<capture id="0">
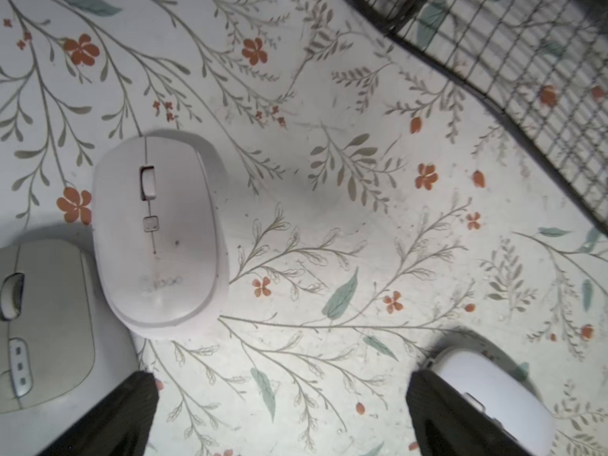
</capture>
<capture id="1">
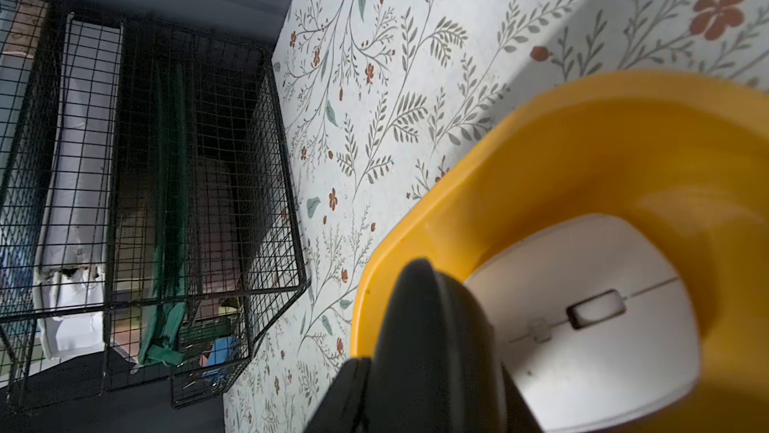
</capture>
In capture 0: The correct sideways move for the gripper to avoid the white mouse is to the right.
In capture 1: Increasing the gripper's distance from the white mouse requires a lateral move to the left.
